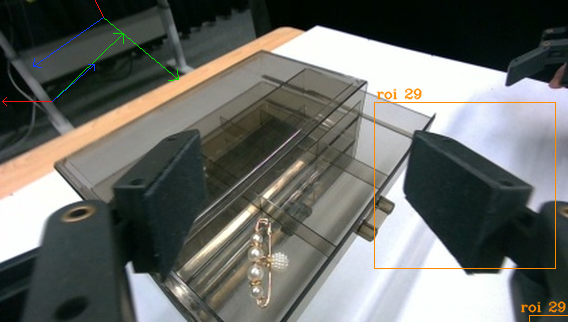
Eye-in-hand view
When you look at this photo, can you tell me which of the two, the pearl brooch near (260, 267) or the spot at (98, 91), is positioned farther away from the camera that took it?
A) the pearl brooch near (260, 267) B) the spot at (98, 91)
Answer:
B
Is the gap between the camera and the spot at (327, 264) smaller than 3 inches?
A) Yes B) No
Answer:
B
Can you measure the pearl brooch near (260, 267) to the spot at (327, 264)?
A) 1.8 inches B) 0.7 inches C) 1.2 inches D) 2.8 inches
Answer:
A
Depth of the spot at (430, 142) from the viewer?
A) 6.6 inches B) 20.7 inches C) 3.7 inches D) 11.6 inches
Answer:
C
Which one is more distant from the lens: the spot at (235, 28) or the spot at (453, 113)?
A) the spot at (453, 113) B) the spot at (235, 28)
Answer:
B
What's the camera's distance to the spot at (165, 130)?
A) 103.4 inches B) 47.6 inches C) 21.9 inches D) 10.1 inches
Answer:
D
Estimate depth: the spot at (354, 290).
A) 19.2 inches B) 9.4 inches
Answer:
B
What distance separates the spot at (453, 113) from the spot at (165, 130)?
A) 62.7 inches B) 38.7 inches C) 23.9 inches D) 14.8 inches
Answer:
D
